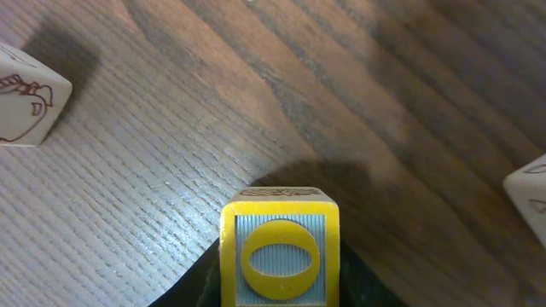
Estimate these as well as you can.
Question: Is the surface at (x=342, y=130) nearer to the camera than the surface at (x=246, y=268), or the other way round?
Answer: The surface at (x=246, y=268).

Question: Depth of the surface at (x=420, y=133) from the viewer in inches? A rough figure will do.
Answer: 4 inches.

Question: If you measured straight from the surface at (x=246, y=268) to the surface at (x=82, y=172) with a ruler, what would you get in inches? A rough figure will do.
Answer: 3 inches.

Question: Find the distance between the surface at (x=531, y=264) and the camera. Report lengths in inches. A rough figure will do.
Answer: 4 inches.

Question: distance camera the surface at (x=82, y=172)
Report lengths in inches. A rough figure will do.
Answer: 4 inches.

Question: Using depth, how far is the surface at (x=324, y=30) from the surface at (x=70, y=147) in inches? A rough figure will do.
Answer: 4 inches.

Question: How far are the surface at (x=531, y=264) and the surface at (x=342, y=130) from each other in inches? A rough figure will do.
Answer: 3 inches.

Question: What depth would a depth sensor at the camera report for the surface at (x=324, y=30) in inches? A rough figure will do.
Answer: 4 inches.

